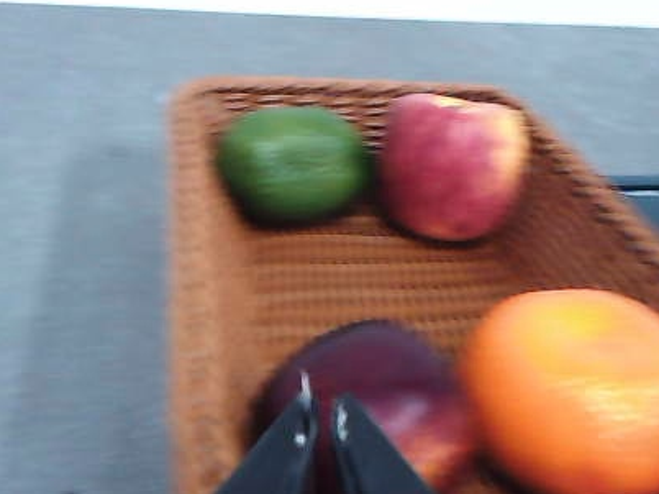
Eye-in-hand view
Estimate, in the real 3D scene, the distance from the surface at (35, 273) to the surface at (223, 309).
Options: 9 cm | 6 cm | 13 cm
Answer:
13 cm
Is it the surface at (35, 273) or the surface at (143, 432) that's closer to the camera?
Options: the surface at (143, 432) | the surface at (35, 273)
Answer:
the surface at (143, 432)
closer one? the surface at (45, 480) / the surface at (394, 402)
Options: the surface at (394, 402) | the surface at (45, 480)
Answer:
the surface at (394, 402)
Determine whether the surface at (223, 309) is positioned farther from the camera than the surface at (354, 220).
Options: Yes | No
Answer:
No
